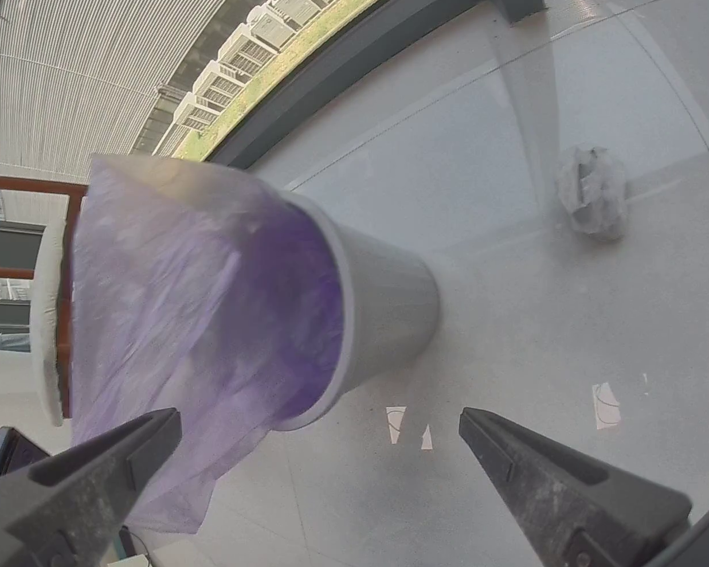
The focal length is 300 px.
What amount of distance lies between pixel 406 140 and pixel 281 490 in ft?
2.513

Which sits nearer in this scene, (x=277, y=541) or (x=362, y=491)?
(x=362, y=491)

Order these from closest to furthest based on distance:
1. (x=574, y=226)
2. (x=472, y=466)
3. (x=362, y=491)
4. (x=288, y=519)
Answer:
(x=574, y=226) < (x=472, y=466) < (x=362, y=491) < (x=288, y=519)

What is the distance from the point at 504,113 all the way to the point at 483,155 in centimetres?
6.9

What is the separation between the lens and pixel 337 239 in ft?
0.706

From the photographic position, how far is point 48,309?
282mm

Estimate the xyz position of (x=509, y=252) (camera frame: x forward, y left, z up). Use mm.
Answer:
(359, -197, 38)

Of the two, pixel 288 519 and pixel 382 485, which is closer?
pixel 382 485

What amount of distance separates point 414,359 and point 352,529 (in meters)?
0.374

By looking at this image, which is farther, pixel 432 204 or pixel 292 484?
pixel 292 484

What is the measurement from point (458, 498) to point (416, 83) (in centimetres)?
64.4

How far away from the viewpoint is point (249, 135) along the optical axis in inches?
23.88

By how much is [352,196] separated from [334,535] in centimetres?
66.7

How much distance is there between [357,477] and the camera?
0.481 meters

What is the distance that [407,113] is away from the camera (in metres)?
0.442

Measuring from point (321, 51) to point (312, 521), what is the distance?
972mm

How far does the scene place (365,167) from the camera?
1.607 ft

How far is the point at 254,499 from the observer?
66.1 cm

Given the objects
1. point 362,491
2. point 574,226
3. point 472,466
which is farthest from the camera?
point 362,491

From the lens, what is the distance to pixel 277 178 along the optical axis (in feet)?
2.048

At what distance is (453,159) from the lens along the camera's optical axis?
0.401 meters

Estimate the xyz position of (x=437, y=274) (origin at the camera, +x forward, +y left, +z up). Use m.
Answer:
(0.418, -0.117, 0.012)

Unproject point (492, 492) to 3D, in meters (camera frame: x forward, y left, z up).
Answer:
(0.349, -0.197, -0.288)
